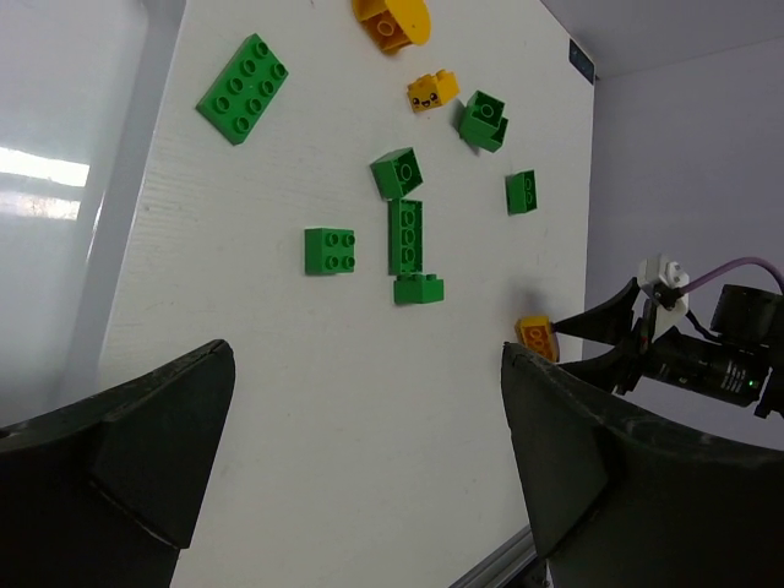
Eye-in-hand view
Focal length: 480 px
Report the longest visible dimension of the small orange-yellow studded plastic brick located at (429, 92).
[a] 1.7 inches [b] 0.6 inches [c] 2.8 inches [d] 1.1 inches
[a] 1.7 inches
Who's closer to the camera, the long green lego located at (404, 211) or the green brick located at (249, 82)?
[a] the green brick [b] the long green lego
[a] the green brick
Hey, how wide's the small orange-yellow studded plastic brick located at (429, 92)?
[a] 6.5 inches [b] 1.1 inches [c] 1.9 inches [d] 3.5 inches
[b] 1.1 inches
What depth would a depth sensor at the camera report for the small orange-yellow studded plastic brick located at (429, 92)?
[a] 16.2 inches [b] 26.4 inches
[a] 16.2 inches
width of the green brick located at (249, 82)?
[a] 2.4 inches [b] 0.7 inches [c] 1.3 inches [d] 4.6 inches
[c] 1.3 inches
